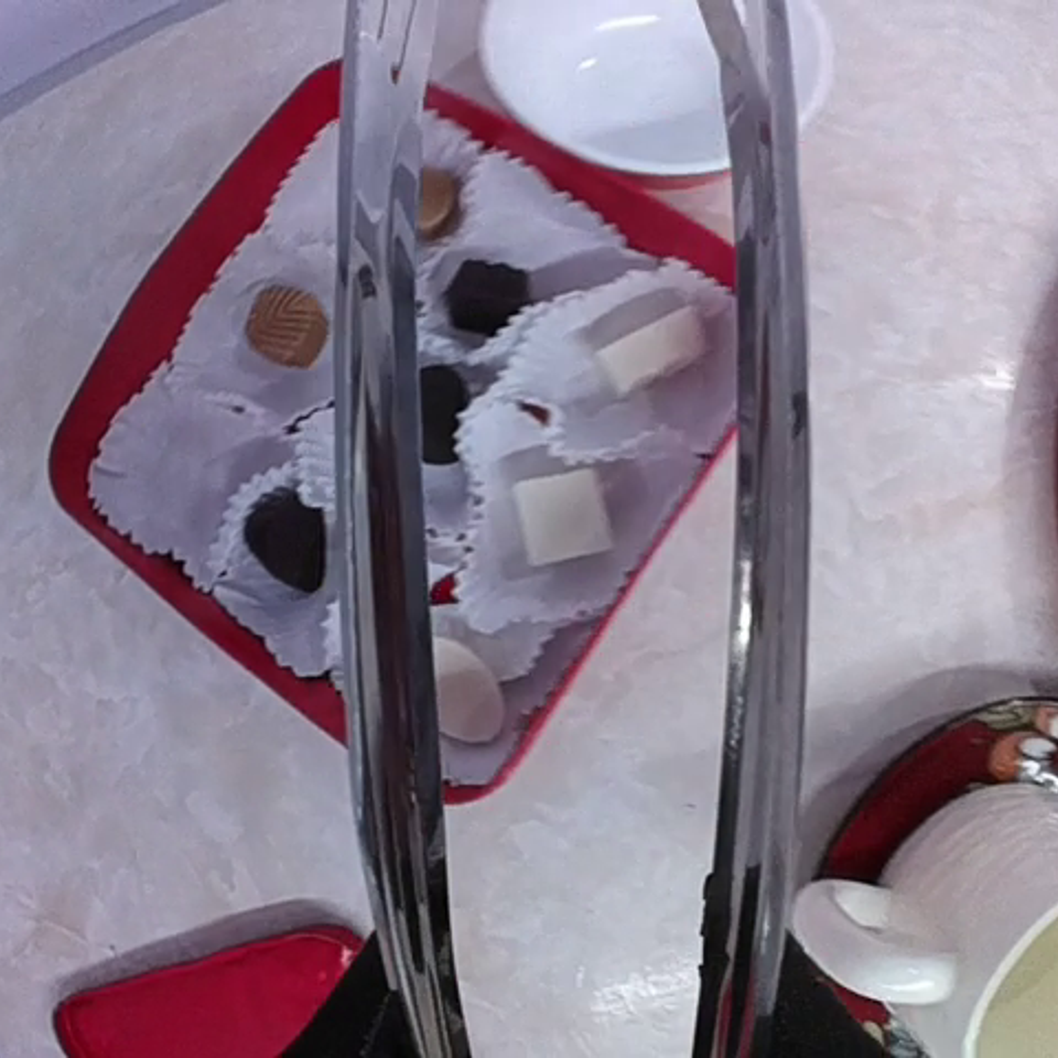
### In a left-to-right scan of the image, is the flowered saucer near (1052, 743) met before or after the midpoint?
after

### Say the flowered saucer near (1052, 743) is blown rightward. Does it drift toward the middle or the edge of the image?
the edge

